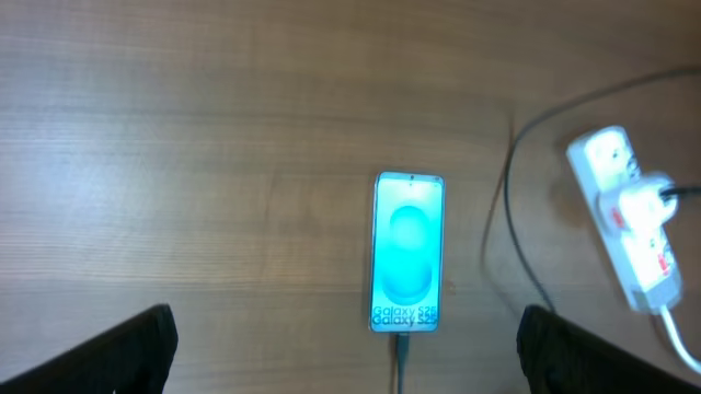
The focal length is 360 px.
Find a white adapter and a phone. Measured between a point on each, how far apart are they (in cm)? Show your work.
White adapter: at (629, 208), depth ≈ 34.6 cm
Phone: at (410, 193), depth ≈ 34.4 cm
Difference across the image ≈ 21.7 cm
Depth difference = 34.6 - 34.4 = 0.2 cm
Total distance = sqrt(difference across the image^2 + depth difference^2) = sqrt(21.7^2 + 0.2^2) = 21.7 cm
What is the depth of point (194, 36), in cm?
31.7
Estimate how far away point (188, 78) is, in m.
0.31
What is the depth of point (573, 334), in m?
0.07
